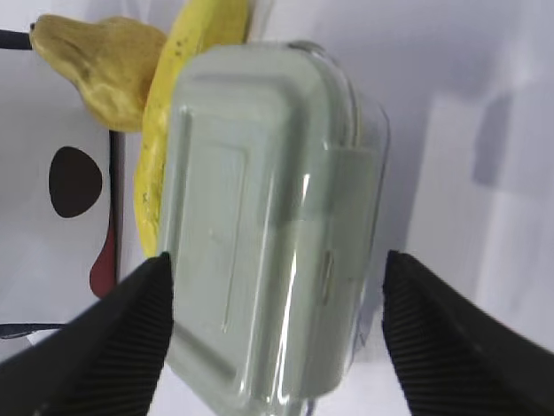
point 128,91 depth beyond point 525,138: 121mm
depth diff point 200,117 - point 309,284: 33mm
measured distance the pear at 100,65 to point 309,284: 202mm
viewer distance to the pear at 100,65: 265mm
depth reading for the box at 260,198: 152mm
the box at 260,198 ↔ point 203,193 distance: 36mm
